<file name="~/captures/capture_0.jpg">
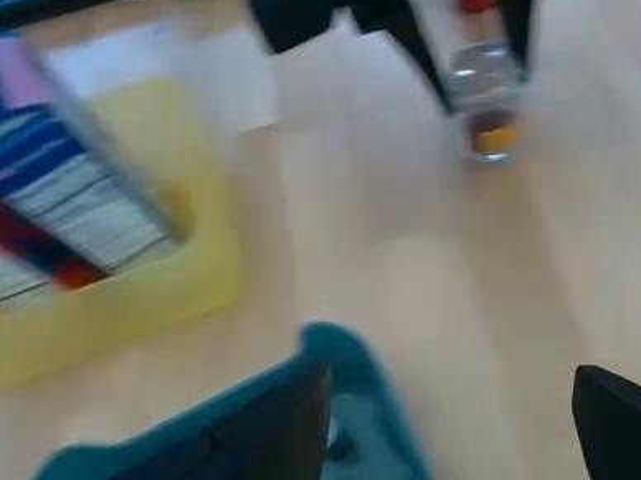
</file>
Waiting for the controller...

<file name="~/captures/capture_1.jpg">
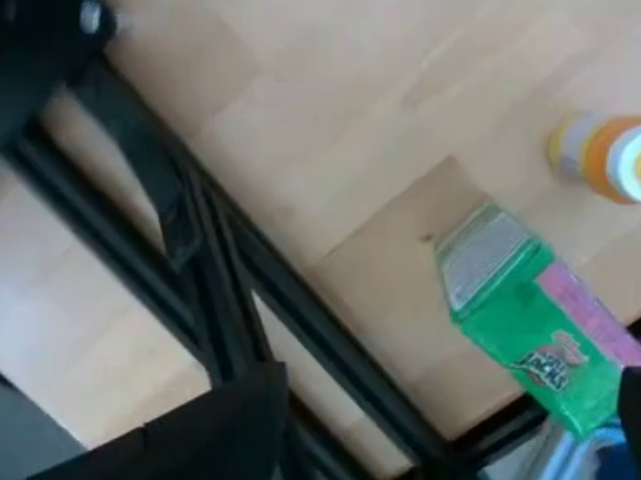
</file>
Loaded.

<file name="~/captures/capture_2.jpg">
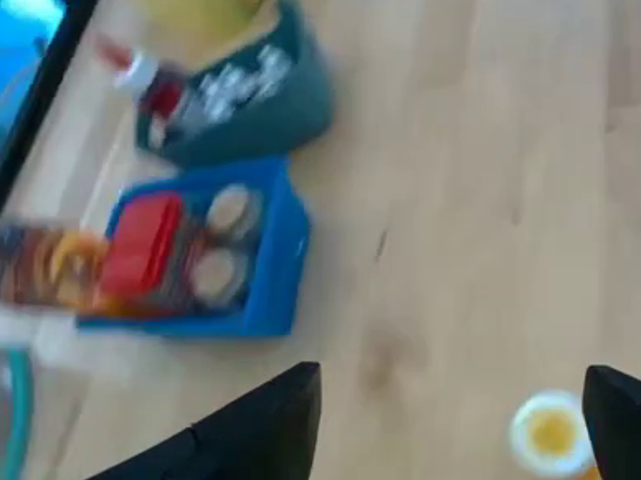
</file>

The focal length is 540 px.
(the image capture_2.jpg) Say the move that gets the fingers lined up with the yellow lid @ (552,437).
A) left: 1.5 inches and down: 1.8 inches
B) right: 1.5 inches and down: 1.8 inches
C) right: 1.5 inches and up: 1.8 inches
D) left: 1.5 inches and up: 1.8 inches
B
